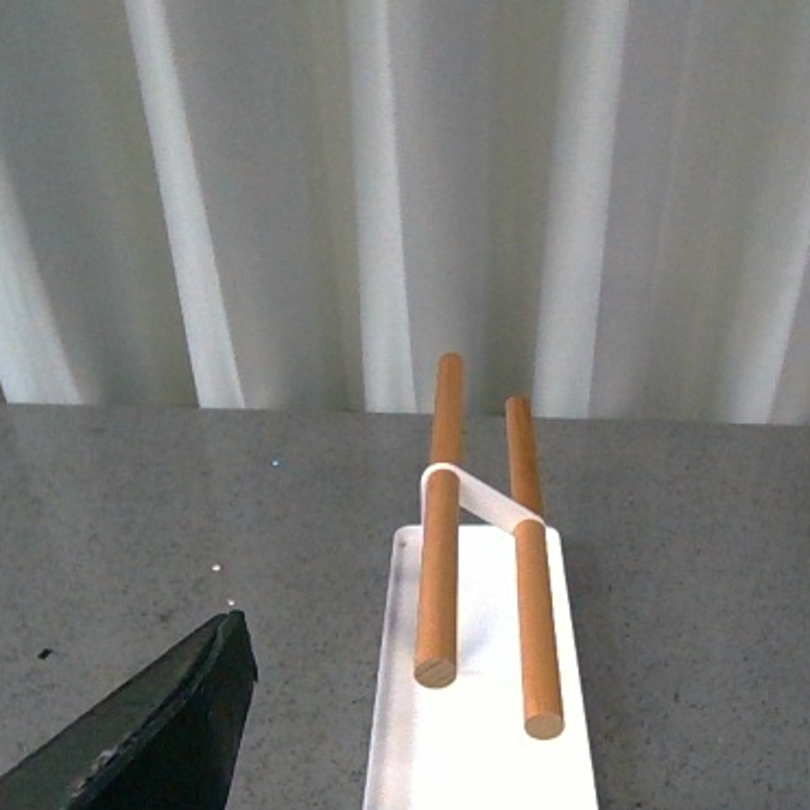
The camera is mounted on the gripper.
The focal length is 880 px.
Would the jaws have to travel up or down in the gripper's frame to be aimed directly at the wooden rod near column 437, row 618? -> Down.
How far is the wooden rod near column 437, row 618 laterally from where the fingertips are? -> Left: 3.8 cm.
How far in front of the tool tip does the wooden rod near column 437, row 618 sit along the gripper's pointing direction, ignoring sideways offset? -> 17.2 cm.
